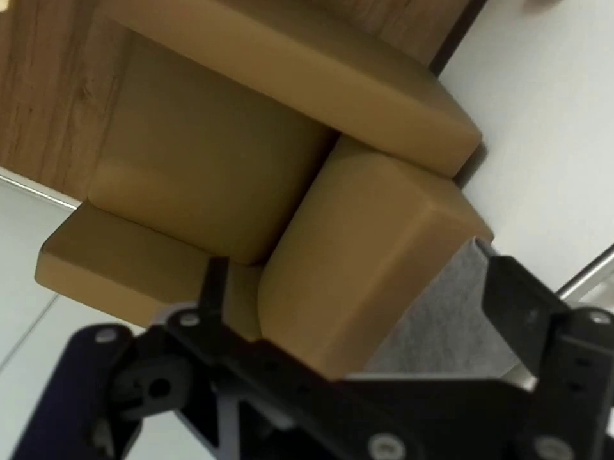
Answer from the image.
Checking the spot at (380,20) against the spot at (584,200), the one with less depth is the spot at (584,200).
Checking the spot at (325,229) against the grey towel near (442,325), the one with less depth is the grey towel near (442,325).
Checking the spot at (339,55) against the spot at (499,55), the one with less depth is the spot at (339,55).
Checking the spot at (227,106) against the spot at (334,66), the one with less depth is the spot at (334,66).
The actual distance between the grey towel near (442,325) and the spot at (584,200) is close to 9.6 in.
